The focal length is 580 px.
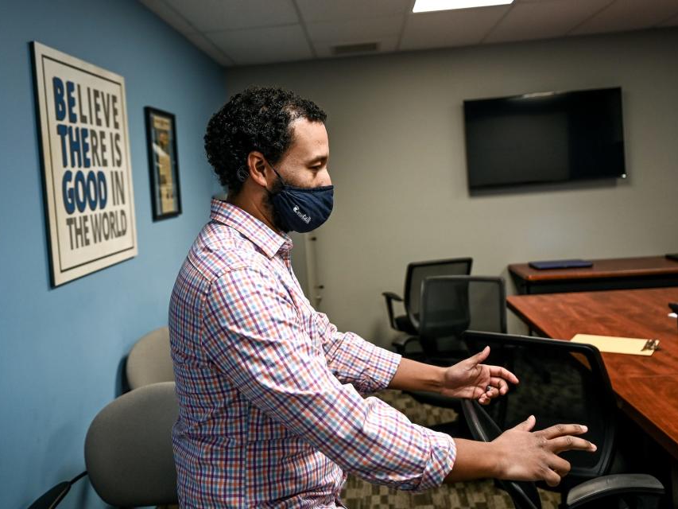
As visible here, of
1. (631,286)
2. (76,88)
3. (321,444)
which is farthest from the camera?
(631,286)

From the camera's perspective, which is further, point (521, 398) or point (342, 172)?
point (342, 172)

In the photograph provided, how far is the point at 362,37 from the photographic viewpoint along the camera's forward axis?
387cm

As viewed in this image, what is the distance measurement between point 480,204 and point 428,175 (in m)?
0.46

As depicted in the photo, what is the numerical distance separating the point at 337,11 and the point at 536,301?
192 cm

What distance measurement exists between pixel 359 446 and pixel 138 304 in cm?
201

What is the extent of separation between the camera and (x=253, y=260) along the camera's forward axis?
3.38 feet

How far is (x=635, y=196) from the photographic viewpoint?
4.45 metres

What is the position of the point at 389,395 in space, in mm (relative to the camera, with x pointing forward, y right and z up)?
(3939, 342, -950)

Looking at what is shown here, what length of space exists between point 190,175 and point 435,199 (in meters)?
1.89

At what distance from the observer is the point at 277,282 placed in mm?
1033

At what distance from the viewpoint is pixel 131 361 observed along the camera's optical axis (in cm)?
240

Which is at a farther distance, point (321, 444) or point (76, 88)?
point (76, 88)

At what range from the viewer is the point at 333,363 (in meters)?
1.42

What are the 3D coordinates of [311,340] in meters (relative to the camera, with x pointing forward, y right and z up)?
(1.09, -0.05, -0.16)

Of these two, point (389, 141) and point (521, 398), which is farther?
point (389, 141)

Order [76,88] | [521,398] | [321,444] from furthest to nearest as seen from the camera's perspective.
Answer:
1. [76,88]
2. [521,398]
3. [321,444]

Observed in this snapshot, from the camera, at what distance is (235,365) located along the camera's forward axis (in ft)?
3.13

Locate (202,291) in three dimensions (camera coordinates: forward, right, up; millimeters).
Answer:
(981, -231, -63)

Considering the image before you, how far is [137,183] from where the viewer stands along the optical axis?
2774mm

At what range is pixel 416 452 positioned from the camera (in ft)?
3.16

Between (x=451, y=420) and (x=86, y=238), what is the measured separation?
7.36 feet

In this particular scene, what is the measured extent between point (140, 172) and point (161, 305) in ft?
2.29
